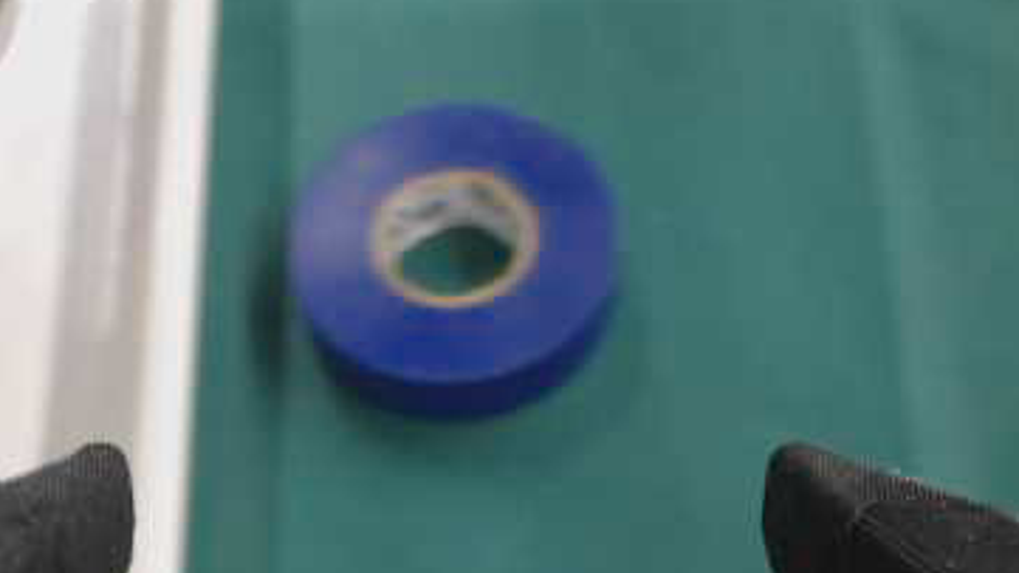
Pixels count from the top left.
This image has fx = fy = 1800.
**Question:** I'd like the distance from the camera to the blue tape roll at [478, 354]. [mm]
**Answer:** Approximately 393 millimetres

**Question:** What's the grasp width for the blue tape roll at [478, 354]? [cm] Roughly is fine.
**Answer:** Approximately 7 centimetres

